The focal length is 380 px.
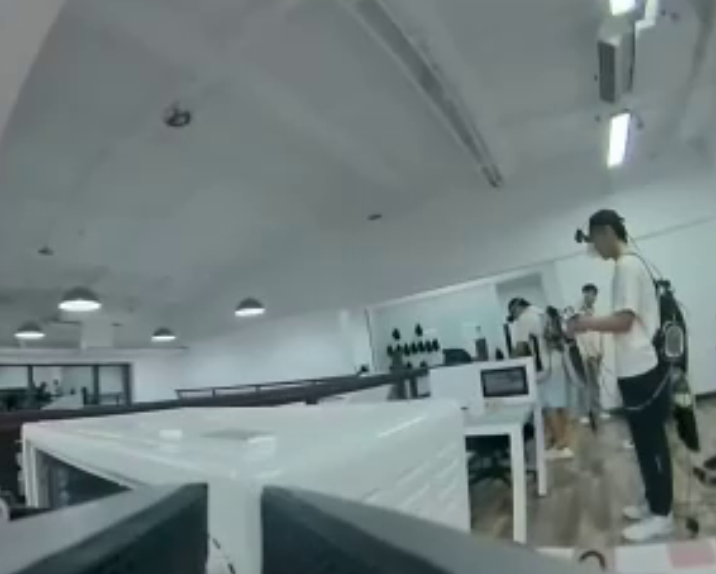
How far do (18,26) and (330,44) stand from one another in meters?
2.584

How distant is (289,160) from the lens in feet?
14.455

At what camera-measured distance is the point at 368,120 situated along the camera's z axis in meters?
4.004

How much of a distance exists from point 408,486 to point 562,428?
4231 mm

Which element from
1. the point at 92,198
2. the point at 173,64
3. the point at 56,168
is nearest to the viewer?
the point at 173,64

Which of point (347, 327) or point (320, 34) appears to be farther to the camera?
point (347, 327)

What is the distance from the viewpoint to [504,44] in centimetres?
309.4

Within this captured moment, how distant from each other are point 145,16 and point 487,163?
4301mm

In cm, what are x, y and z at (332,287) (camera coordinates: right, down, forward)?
(-40.4, -0.1, 627.7)

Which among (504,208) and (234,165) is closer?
(234,165)

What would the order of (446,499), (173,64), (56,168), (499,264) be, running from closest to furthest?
(446,499) → (173,64) → (56,168) → (499,264)

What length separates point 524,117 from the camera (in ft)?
13.948

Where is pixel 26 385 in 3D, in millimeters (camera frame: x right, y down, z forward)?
(-5551, 1720, 4787)

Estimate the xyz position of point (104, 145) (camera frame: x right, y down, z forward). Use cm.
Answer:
(-250.4, -152.3, 321.8)

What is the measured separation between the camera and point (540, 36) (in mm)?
3035

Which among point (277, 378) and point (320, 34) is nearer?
point (320, 34)

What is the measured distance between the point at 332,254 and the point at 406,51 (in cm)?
376.6

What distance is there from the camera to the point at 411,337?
240.63 inches

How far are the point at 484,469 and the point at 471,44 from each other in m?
3.467

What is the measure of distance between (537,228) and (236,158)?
13.904 ft

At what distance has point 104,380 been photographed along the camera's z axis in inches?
213.65

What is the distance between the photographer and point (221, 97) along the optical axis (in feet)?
10.283

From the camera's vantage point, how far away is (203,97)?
306.9cm
